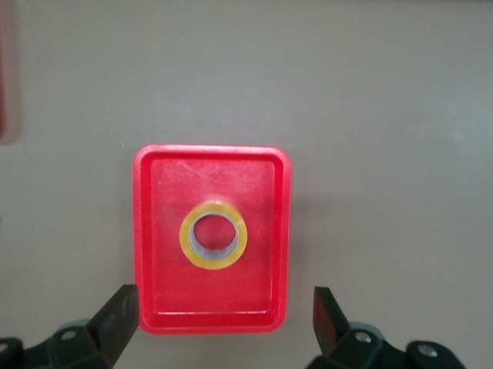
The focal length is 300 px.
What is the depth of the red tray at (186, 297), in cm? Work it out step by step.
Actual size ≈ 33.0 cm
Edges: (212, 146), (212, 332)
Size in pixels = 332 − 146 = 186 px
Distance = focal length × actual size / size in pixels = 300 × 33.0 / 186 = 53.2 cm
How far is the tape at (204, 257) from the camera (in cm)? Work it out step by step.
Actual size ≈ 11.4 cm
Edges: (213, 201), (213, 269)
Size in pixels = 269 − 201 = 68 px
Distance = focal length × actual size / size in pixels = 300 × 11.4 / 68 = 50.3 cm
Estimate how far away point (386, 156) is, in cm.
55.0
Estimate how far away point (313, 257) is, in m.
0.56
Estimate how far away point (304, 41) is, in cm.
52.2
